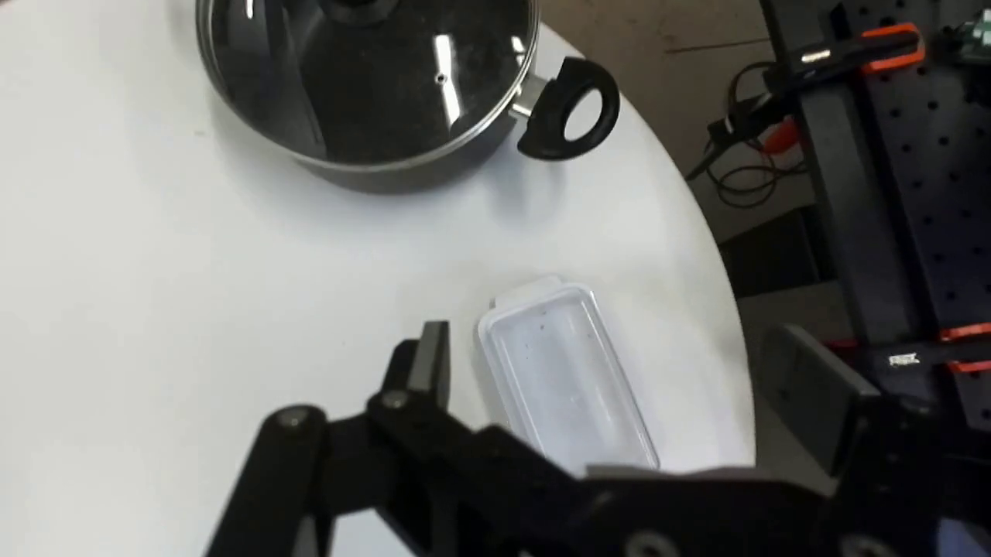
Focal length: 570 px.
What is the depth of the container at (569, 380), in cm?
48.1
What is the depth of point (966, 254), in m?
0.376
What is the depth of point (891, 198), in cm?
39.2
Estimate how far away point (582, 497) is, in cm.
8.3
